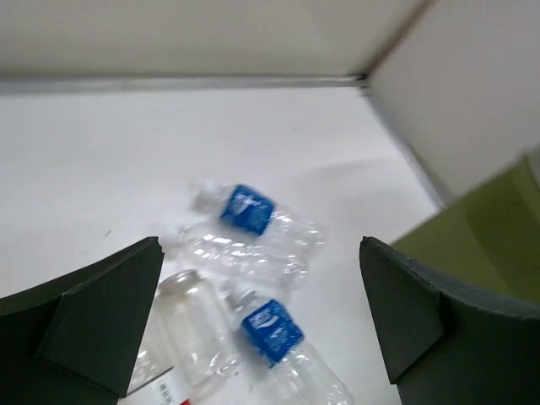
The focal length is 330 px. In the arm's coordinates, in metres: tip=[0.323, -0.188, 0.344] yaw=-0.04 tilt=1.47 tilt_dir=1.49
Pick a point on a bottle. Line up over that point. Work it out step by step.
Bottle: pixel (239, 206)
Where the gripper would land: (166, 353)
Gap right in the picture ≈ 0.064 m
Gap up in the picture ≈ 0.197 m
Picture right, in the arm's axes = (cos(yaw), sin(yaw)) = (cos(-0.04), sin(-0.04)) = (0.999, -0.040)
Picture up, in the arm's axes = (-sin(yaw), cos(yaw)) = (0.040, 0.999)
Move = gap right × picture right + gap up × picture up = 0.064 × (0.999, -0.040) + 0.197 × (0.040, 0.999) = (0.072, 0.194) m
New position = tip + move = (0.323, -0.188) + (0.072, 0.194) = (0.395, 0.006) m
Length of the move = √(0.072² + 0.194²) = 0.207 m
Lined up to begin with (within 0.02 m)? 0.207 ≥ 0.02, so no
